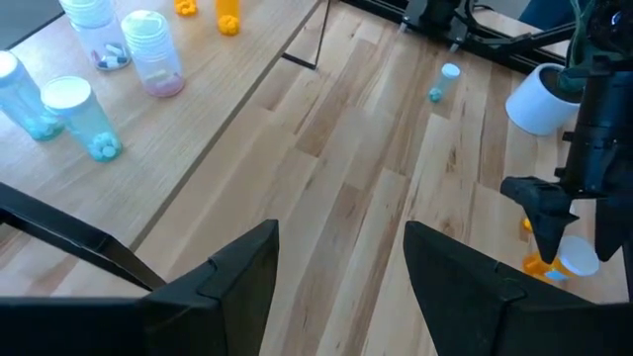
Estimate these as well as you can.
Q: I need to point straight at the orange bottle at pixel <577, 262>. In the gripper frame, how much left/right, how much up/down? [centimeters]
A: 27.8 to the right, 15.1 down
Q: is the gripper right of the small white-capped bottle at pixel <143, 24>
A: yes
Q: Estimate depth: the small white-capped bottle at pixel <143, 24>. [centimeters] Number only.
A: 23.3
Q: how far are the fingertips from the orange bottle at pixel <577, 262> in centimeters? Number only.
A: 37.7
